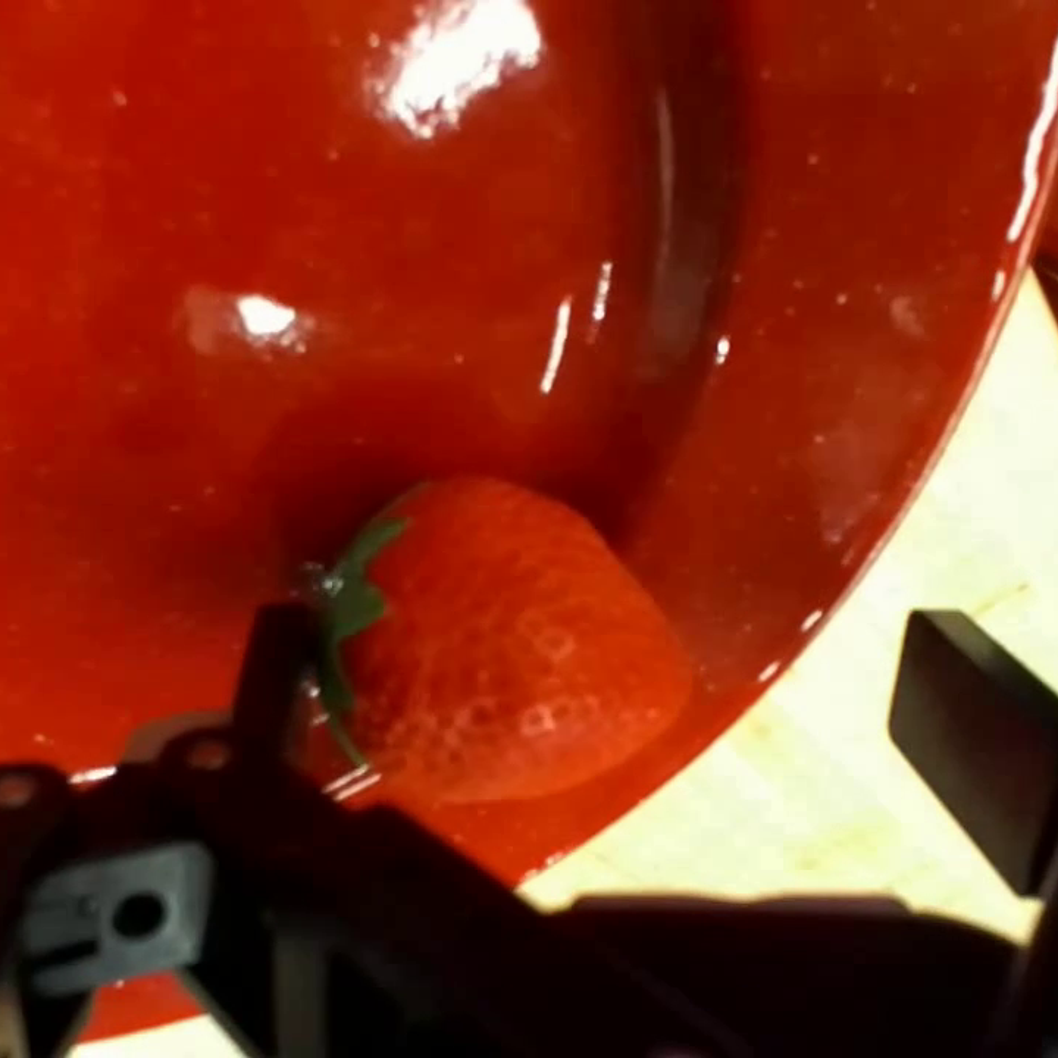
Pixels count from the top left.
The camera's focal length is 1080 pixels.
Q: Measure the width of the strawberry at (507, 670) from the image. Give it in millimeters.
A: 46 mm
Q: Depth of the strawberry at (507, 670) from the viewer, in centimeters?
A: 13.7 cm
